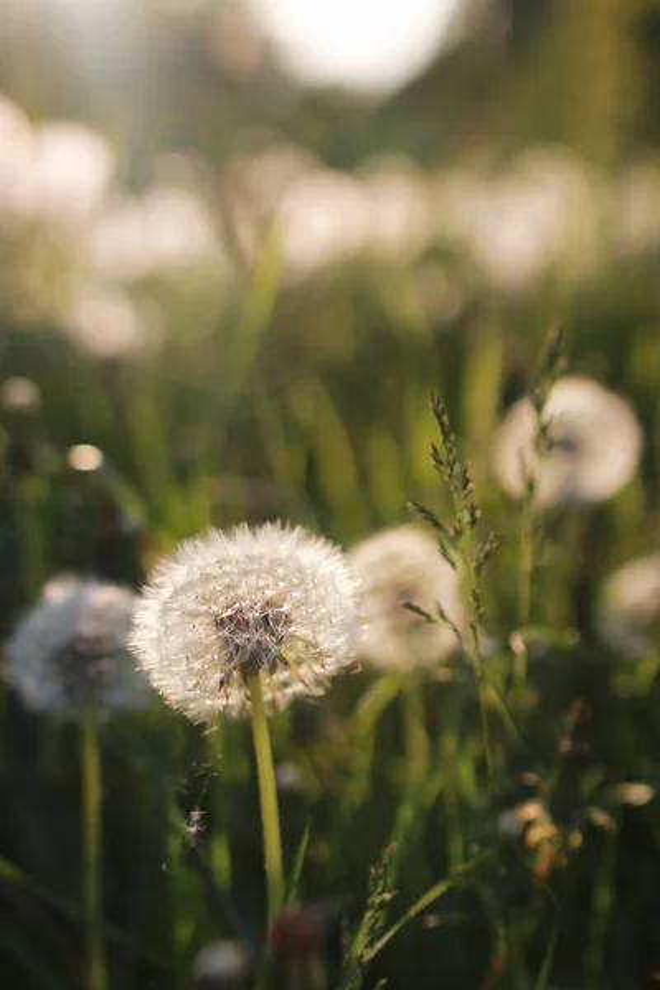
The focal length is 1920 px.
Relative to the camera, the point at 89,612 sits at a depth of 46.8 cm.
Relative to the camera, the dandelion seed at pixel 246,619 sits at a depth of 37.2 cm.
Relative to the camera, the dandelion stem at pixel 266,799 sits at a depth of 36.9 cm.
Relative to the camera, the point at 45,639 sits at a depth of 46.3 cm.
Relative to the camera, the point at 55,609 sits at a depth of 47.1 cm.
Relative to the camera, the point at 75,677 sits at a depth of 46.1 cm.
